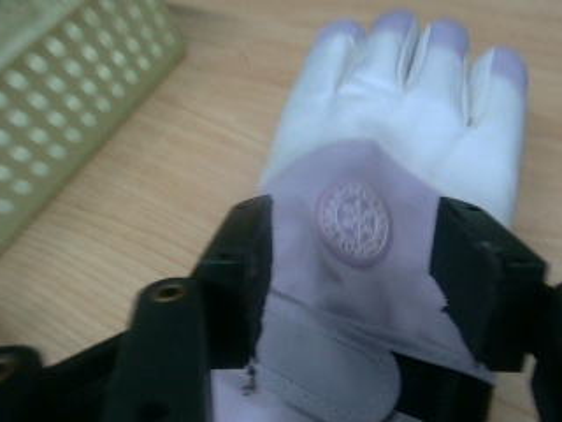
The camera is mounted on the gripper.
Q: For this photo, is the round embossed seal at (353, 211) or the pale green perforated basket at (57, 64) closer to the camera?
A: round embossed seal
